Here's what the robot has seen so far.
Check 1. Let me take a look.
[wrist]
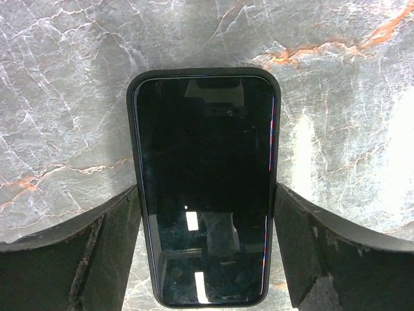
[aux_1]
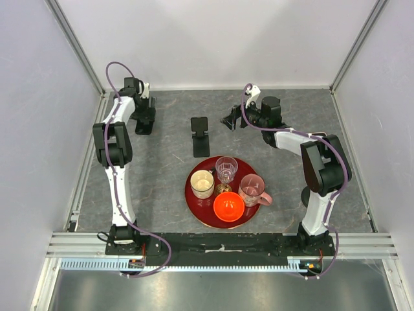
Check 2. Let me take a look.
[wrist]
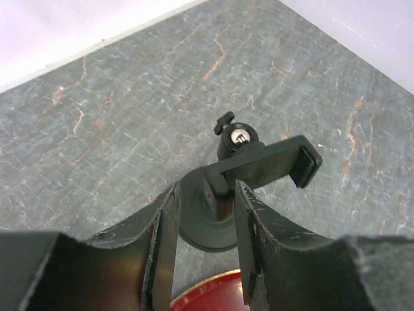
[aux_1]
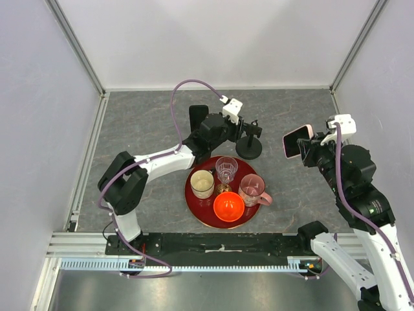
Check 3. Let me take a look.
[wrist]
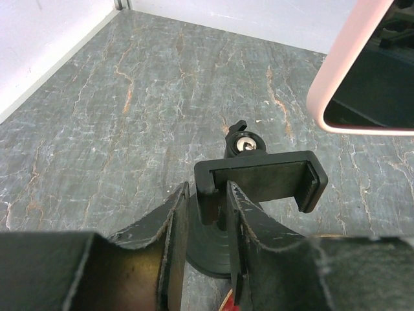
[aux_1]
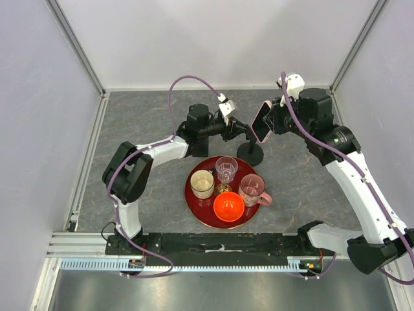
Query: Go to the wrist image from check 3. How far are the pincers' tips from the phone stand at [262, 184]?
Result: 3.3 cm
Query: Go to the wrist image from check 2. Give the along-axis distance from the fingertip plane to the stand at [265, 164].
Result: 1.5 cm
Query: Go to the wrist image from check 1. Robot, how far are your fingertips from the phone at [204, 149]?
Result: 2.7 cm
